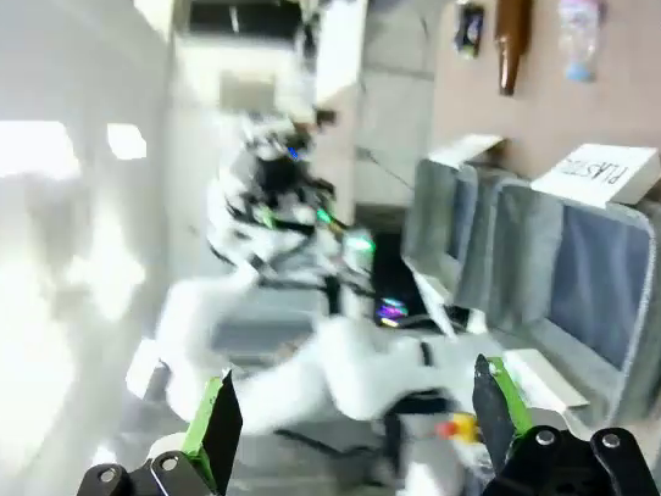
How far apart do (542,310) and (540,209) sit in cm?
13.5

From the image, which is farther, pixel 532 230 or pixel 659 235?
pixel 532 230

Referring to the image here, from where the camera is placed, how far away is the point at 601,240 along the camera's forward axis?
449 mm

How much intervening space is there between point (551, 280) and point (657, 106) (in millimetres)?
263

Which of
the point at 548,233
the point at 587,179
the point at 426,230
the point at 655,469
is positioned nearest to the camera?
the point at 655,469

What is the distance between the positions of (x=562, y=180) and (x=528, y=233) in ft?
0.451

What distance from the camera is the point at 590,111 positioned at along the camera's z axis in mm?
478

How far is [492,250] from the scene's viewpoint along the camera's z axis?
1.739 ft

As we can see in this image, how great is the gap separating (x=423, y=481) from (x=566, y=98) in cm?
95.3

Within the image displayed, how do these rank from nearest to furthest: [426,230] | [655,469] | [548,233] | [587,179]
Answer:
[655,469], [587,179], [548,233], [426,230]

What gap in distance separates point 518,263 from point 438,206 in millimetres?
240

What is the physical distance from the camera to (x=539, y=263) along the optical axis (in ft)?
1.750

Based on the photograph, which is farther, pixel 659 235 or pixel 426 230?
pixel 426 230

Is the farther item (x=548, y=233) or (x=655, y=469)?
(x=548, y=233)

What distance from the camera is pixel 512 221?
525 mm

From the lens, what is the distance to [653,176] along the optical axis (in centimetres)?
34.1

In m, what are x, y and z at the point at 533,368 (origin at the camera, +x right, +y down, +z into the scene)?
(0.231, 0.134, 0.457)

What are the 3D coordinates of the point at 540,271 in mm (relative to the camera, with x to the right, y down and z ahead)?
(274, 27, 535)

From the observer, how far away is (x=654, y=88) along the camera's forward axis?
36.3 centimetres

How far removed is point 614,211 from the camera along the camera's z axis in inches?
13.17

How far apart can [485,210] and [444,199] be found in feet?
0.628

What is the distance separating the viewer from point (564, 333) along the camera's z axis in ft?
1.659

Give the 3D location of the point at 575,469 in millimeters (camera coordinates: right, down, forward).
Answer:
(58, 51, 85)
